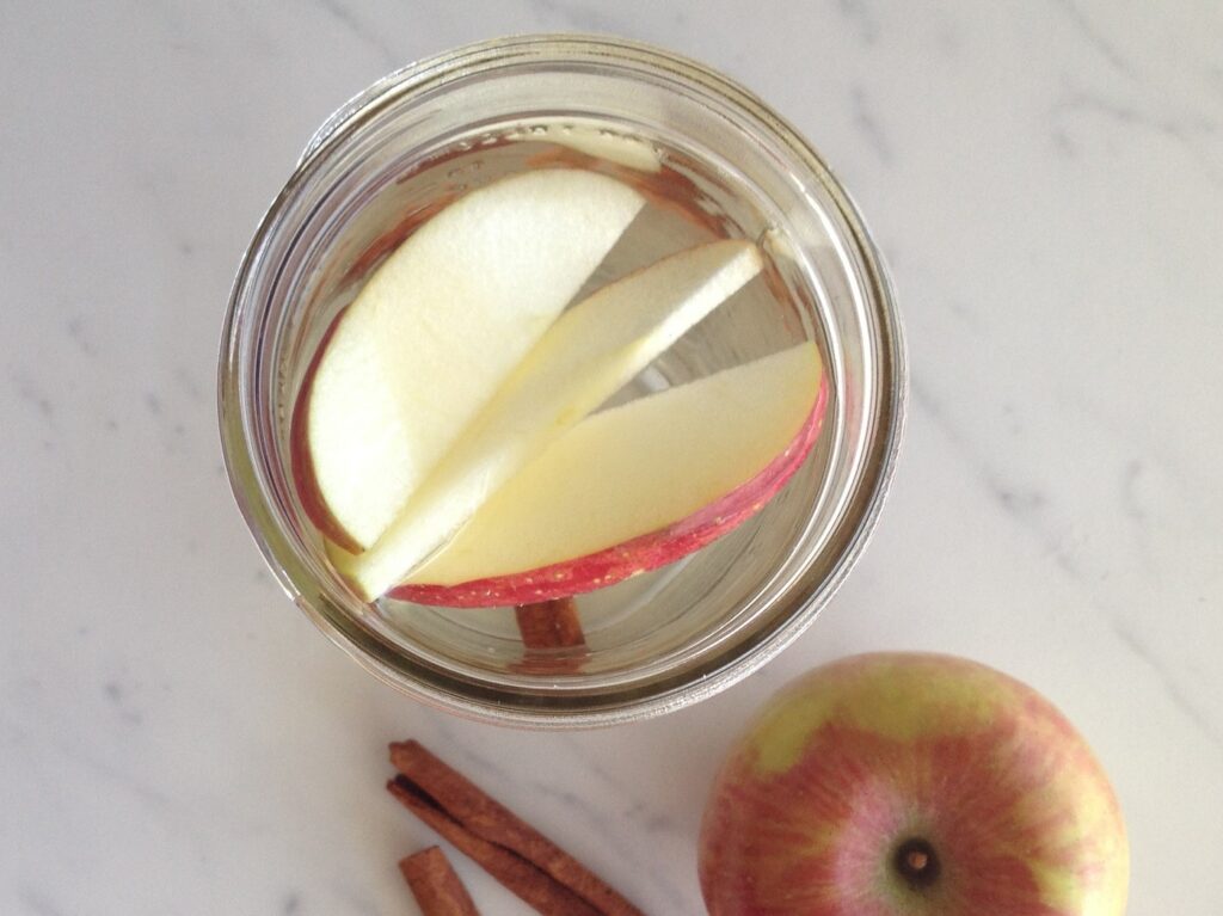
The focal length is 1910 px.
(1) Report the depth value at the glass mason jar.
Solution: Roughly 28.2 centimetres.
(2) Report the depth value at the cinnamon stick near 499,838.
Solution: Roughly 31.5 centimetres.
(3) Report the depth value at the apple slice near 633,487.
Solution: Roughly 25.7 centimetres.
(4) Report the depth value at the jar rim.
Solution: Roughly 25.9 centimetres.
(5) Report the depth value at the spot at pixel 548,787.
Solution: Roughly 31.8 centimetres.
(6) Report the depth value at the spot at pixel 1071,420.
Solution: Roughly 31.8 centimetres.
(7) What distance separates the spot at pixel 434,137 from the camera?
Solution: 27.6 centimetres from the camera.
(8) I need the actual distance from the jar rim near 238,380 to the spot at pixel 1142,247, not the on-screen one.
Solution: The distance is about 15.2 centimetres.
